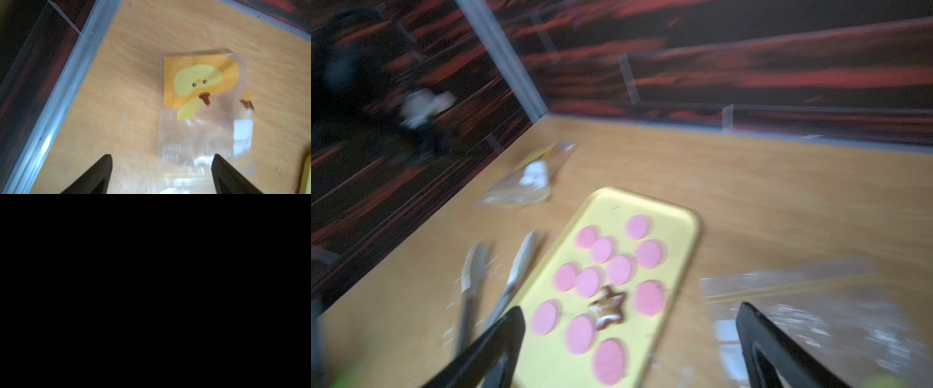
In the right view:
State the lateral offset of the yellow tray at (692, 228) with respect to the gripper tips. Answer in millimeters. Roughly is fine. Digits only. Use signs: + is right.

100

